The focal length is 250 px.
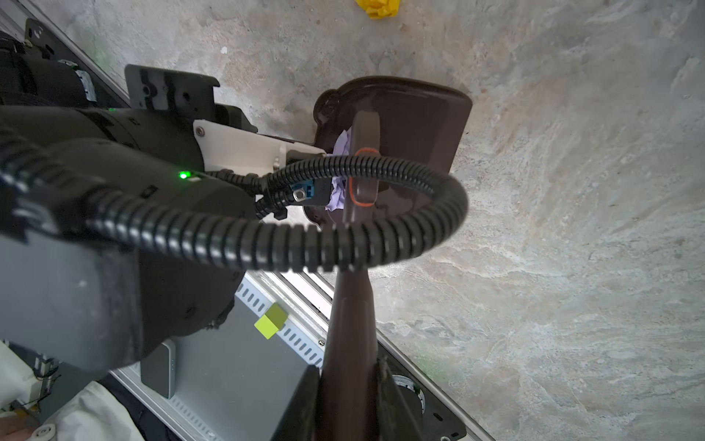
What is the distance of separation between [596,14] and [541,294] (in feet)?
0.78

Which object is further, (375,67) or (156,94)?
(375,67)

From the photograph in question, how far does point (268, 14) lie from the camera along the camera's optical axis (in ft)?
0.86

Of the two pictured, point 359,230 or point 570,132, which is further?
point 570,132

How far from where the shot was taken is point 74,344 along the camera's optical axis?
6.6cm

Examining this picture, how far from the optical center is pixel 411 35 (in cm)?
23.4

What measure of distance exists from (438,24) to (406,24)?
29mm

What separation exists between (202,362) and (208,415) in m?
0.14

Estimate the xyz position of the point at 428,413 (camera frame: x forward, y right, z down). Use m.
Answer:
(0.324, 0.117, 0.214)

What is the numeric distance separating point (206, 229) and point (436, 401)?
0.38 meters

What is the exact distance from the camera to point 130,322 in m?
0.07

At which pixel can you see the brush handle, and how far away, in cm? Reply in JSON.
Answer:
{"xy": [349, 324], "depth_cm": 9.4}

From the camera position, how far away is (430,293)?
309mm

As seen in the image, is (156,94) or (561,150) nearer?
(156,94)

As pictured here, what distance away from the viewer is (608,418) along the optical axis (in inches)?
11.58

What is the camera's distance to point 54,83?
1.018 ft

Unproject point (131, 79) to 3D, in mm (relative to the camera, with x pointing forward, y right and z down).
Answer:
(167, -140, -101)

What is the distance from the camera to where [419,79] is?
243 mm
